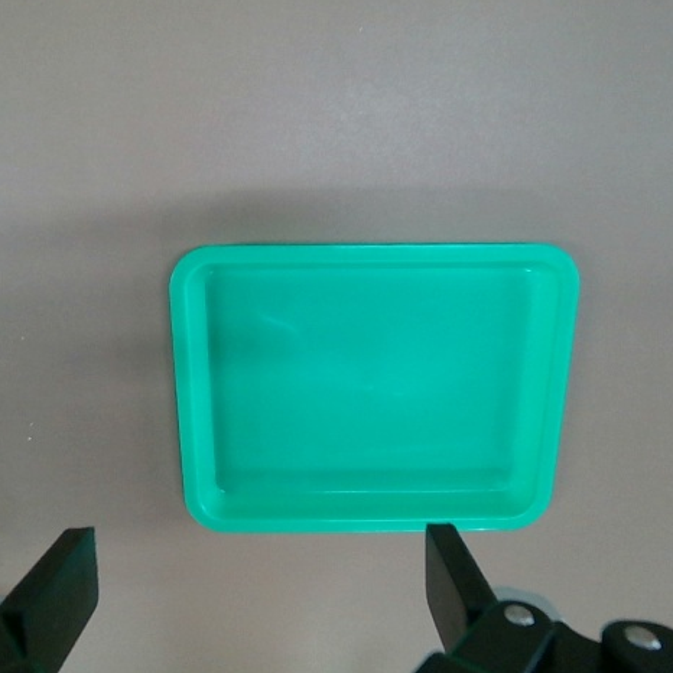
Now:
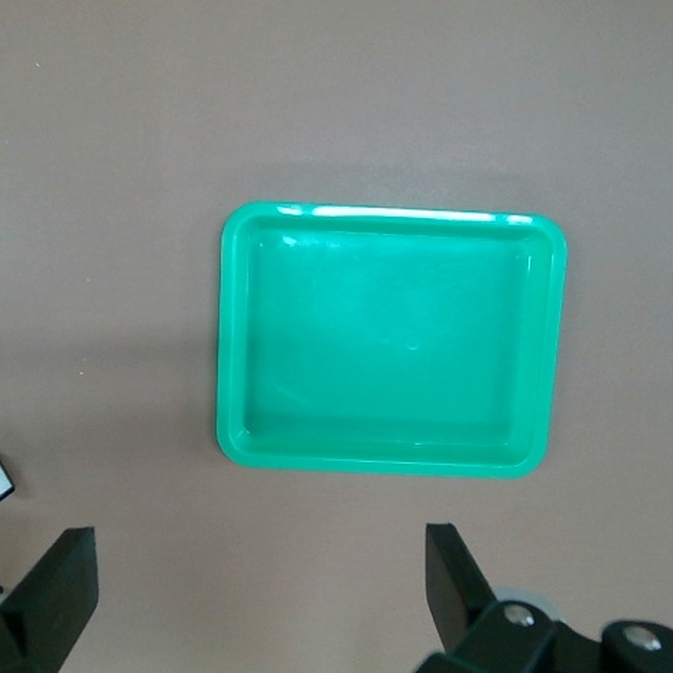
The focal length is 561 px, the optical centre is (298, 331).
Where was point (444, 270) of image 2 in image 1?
[434, 307]
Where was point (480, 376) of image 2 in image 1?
[477, 420]
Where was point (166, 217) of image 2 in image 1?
[103, 263]
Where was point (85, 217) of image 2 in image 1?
[8, 268]
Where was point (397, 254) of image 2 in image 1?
[379, 292]
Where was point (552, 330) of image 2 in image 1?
[560, 372]
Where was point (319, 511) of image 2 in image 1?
[305, 565]
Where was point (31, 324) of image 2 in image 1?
out of view
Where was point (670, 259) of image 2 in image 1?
out of view
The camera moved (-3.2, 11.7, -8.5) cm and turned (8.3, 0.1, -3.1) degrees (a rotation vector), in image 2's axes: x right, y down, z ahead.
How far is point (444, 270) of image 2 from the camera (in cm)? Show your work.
Same point in image 1: (434, 307)
Lens distortion: small
Without the rotation = (434, 307) rotated by (-8.3, -0.1, 3.1) degrees = (433, 396)
Parallax in y = 396 - 270 = 126 px
Pixels from centre = 396 - 331 = 65 px
Depth = (focal length * move down - pixels from centre * move ahead) / parallax = (561 * 11.7 - 65 * (-8.5)) / 126 = (6563.7 - (-552.5)) / 126 = 7116.2 / 126 = 56.5 cm
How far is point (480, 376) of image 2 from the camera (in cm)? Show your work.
Same point in image 1: (477, 420)
Lens distortion: small
Without the rotation = (477, 420) rotated by (-8.3, -0.1, 3.1) degrees = (475, 516)
Parallax in y = 516 - 376 = 140 px
Pixels from centre = 516 - 331 = 185 px
Depth = (focal length * move down - pixels from centre * move ahead) / parallax = (561 * 11.7 - 185 * (-8.5)) / 140 = (6563.7 - (-1572.5)) / 140 = 8136.2 / 140 = 58.1 cm
